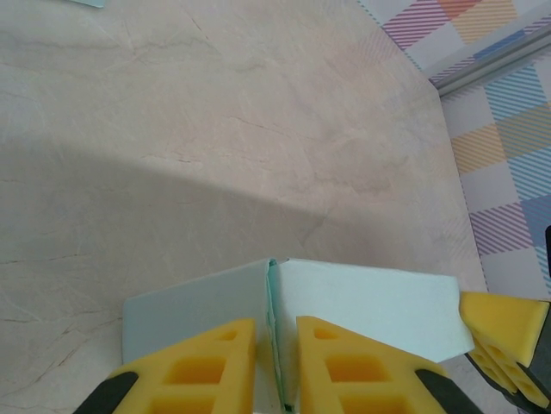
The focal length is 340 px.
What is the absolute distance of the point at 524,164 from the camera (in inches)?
25.17

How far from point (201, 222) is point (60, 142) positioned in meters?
0.085

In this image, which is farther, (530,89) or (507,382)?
(530,89)

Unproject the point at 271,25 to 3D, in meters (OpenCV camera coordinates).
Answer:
(0.001, -0.176, 0.323)

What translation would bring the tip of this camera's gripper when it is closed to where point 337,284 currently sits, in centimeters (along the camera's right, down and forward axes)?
(2.1, -1.0, 1.9)

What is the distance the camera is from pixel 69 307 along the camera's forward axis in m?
0.145

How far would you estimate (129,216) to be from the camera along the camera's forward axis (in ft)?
0.576

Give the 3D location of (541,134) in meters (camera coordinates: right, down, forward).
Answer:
(0.509, -0.137, 0.630)

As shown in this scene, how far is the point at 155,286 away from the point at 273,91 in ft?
0.645

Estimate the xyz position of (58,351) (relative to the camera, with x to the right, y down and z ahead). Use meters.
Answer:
(-0.088, 0.059, 0.138)

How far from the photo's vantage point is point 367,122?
0.418m

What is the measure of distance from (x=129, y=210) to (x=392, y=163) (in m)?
0.355

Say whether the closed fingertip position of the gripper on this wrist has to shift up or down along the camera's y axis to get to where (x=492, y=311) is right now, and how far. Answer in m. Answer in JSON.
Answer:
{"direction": "down", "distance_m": 0.020}

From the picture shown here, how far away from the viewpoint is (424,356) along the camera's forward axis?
0.465ft

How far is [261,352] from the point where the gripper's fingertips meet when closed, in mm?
5

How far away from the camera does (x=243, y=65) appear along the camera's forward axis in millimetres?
276

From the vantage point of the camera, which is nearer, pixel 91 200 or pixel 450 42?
pixel 91 200

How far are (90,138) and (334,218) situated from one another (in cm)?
20.7

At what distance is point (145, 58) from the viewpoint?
0.686 feet

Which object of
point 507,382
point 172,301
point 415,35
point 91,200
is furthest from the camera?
point 415,35

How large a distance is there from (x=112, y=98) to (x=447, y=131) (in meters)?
0.680

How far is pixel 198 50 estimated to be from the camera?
24.5cm

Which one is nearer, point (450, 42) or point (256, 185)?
point (256, 185)

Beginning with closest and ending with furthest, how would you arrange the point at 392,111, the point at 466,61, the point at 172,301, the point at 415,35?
the point at 172,301
the point at 392,111
the point at 415,35
the point at 466,61

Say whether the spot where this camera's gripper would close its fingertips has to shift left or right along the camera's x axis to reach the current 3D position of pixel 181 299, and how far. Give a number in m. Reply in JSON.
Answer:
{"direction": "left", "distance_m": 0.034}

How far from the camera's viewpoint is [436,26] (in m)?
0.617

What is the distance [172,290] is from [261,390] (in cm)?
5.8
